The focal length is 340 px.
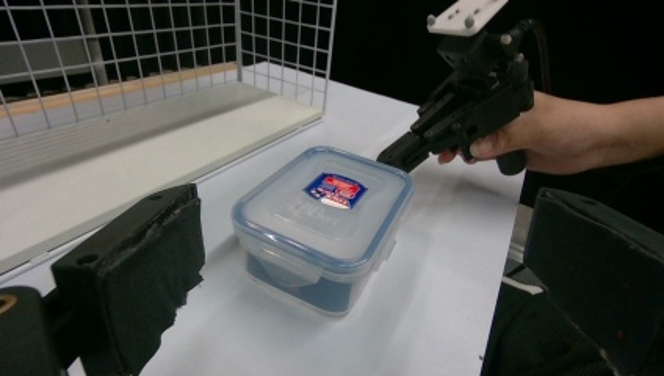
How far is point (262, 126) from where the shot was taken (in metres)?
0.394

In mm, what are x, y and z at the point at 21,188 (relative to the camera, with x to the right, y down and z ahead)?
(-229, 1, 249)

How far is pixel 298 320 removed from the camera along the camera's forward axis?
0.201 m

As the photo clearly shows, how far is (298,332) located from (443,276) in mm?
114

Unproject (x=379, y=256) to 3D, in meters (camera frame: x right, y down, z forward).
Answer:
(0.030, 0.042, 0.206)

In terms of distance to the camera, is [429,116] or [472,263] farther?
[429,116]

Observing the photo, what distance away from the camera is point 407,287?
0.233 metres

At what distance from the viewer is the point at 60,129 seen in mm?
330

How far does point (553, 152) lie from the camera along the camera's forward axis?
288 millimetres

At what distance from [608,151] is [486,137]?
0.375 feet

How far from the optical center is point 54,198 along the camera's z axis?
0.804ft

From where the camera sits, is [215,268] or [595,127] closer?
[215,268]

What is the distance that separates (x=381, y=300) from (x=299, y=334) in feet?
0.192

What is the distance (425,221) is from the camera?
299mm

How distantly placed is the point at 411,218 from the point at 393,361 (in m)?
0.137

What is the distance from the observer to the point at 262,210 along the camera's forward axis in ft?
0.670

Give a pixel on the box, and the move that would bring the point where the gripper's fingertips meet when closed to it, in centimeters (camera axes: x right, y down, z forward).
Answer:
(324, 224), offset (-1.4, 1.5, 8.7)
